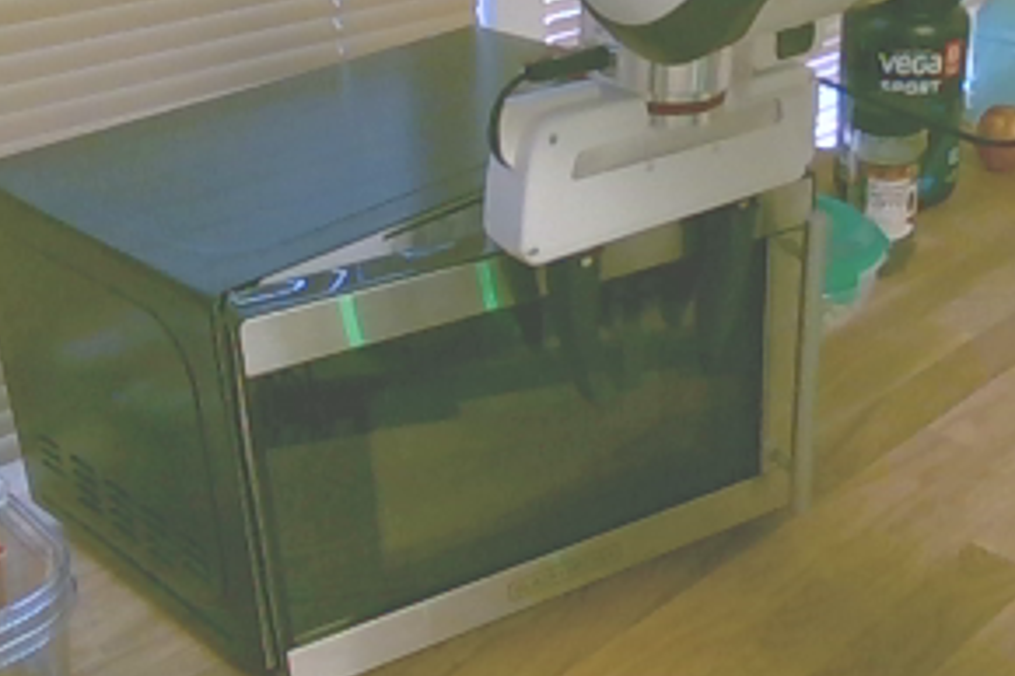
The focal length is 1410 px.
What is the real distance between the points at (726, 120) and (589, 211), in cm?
9.4
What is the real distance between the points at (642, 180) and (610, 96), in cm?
5.1
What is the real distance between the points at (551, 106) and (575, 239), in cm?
7.0
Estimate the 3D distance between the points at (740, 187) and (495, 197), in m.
0.145
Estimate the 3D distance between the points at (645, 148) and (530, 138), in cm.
7.3
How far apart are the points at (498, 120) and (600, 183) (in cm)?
6.4
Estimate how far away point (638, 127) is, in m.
0.685
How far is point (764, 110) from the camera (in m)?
0.741
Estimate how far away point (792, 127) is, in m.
0.756
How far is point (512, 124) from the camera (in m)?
0.653
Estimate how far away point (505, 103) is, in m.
0.646
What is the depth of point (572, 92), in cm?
66.8
